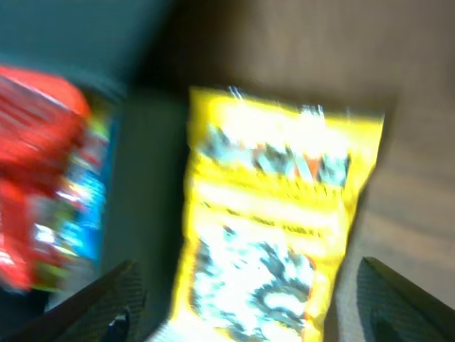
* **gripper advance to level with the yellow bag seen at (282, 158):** 89 millimetres.
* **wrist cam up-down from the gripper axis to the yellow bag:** Up: 5 millimetres.
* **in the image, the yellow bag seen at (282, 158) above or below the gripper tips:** Above.
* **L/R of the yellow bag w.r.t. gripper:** Right.
